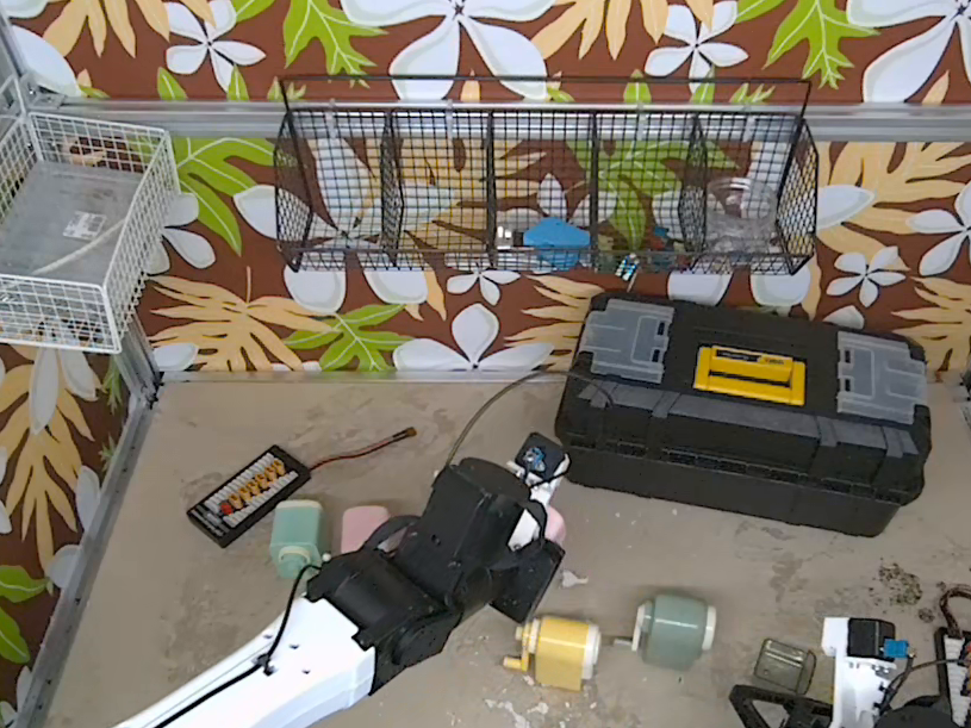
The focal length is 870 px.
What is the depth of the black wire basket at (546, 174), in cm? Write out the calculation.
Actual span ≈ 20.8 cm
Edges: (545, 270), (546, 79)
Span in pixels = √((546 − 545)² + (270 − 79)²) = 191 px
Depth = focal length × actual span / span in pixels = 870 × 20.8 / 191 = 94.7 cm
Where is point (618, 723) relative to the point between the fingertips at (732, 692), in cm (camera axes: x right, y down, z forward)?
-7.9, 7.5, 16.2
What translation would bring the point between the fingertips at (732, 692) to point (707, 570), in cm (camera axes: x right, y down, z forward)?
3.8, -7.3, 27.6
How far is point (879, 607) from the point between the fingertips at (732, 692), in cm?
34.6
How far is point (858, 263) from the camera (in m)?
1.12
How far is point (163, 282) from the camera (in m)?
1.15
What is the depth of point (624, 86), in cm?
93.8
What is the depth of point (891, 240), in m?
1.09
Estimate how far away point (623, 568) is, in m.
1.03
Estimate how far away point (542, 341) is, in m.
1.24
